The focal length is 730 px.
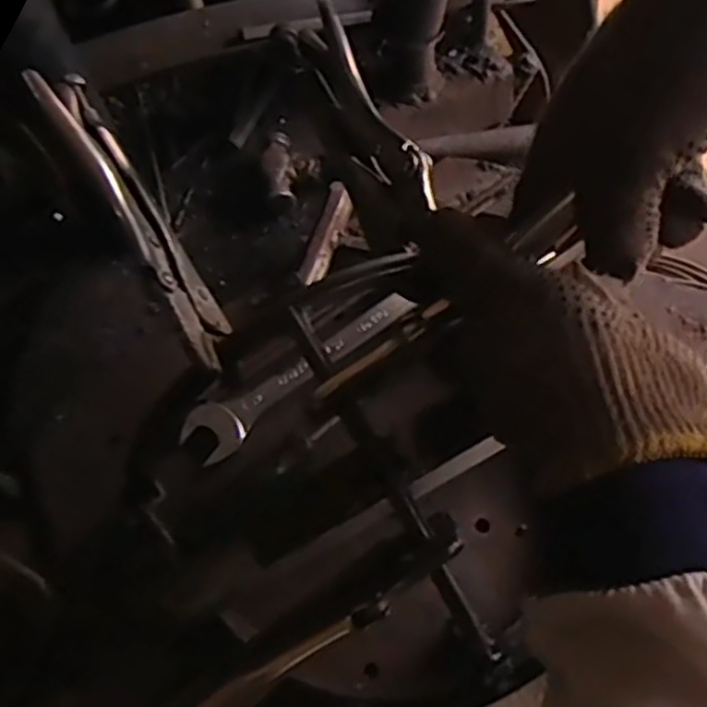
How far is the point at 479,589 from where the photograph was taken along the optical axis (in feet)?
1.29

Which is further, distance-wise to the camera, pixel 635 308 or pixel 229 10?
pixel 229 10

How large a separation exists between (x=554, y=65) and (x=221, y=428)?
0.69 meters

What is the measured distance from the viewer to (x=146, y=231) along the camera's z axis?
35.2 centimetres

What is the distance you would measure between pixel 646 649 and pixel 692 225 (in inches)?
7.90

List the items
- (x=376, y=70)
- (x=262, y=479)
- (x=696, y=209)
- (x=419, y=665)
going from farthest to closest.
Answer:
1. (x=376, y=70)
2. (x=262, y=479)
3. (x=419, y=665)
4. (x=696, y=209)

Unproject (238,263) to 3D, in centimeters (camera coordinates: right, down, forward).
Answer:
(-8.3, -6.5, 52.7)

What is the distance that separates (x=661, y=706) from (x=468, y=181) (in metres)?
0.38

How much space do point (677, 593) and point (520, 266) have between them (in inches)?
4.90

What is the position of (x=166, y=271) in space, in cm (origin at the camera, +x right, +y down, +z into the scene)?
(-8.8, -3.9, 34.6)

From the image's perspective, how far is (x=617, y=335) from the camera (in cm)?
25.3

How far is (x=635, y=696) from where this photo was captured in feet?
0.69

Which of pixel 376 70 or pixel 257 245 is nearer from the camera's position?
pixel 257 245

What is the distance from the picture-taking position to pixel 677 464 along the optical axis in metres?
0.23

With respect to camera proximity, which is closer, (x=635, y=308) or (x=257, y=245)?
(x=635, y=308)

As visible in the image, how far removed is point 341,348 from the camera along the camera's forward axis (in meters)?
0.46

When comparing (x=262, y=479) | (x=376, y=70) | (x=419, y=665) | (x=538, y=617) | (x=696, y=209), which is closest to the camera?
(x=538, y=617)

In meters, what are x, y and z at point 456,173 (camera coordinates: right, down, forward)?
(0.073, -0.128, 0.519)

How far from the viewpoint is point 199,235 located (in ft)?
1.77

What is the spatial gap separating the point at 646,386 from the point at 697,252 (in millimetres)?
636

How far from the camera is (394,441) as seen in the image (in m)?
0.34

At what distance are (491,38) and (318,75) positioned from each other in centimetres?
34.1

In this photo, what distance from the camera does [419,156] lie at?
1.249 ft
